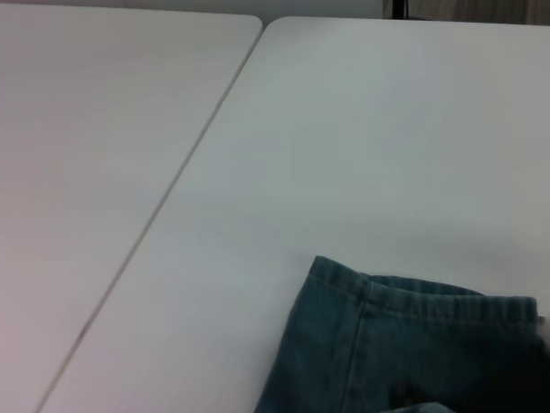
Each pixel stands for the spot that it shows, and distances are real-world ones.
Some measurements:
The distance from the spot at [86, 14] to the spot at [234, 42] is 26.6cm.
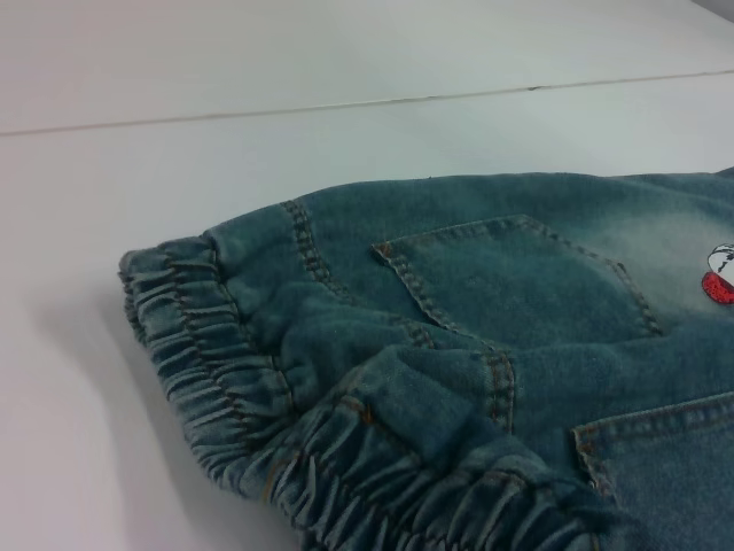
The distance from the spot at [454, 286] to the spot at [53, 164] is 22.6cm.
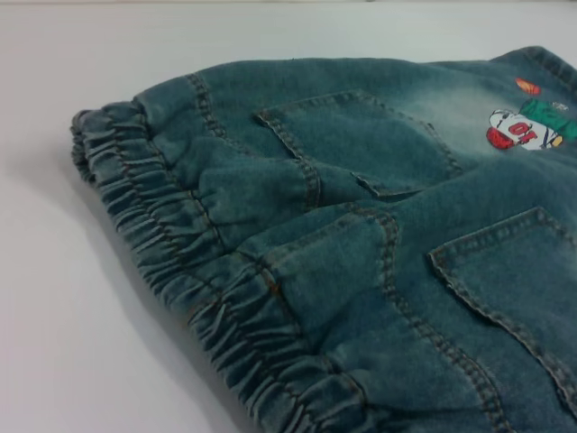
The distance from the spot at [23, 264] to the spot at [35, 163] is 7.2cm.
